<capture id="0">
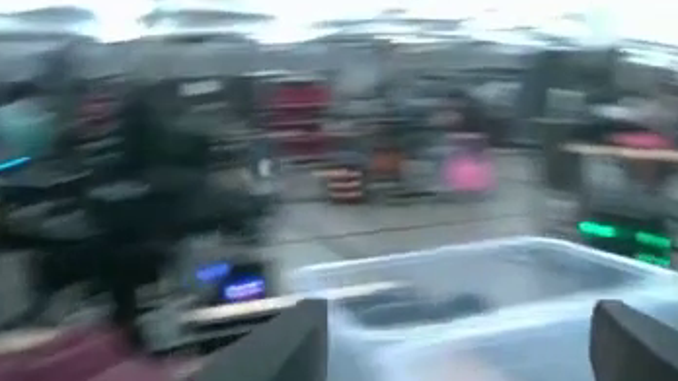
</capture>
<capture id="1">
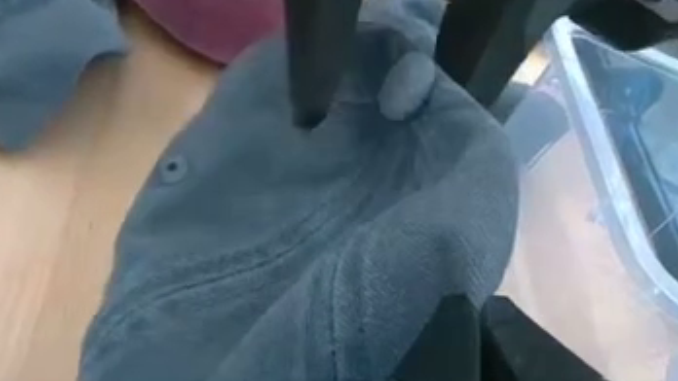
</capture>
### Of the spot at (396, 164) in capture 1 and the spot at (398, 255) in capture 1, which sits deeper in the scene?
spot at (396, 164) in capture 1

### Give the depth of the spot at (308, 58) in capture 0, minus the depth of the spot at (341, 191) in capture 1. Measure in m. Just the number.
3.86

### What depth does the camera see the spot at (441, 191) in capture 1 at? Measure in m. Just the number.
0.12

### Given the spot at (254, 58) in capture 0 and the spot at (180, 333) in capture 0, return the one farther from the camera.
spot at (254, 58) in capture 0

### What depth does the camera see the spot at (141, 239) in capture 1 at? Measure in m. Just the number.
0.16

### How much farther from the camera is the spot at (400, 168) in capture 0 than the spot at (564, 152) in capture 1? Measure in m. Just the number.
3.76

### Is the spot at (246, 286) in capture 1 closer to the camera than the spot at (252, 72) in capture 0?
Yes

